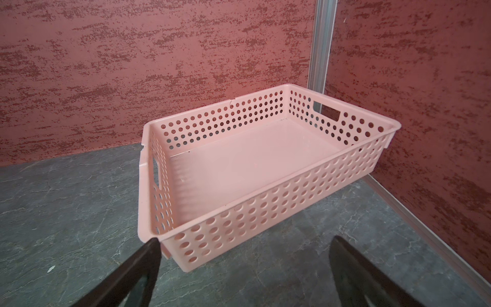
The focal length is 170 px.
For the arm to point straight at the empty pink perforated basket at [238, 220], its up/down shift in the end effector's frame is 5.9 centimeters down.
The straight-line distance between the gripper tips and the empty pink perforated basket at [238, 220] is 9.2 centimeters.
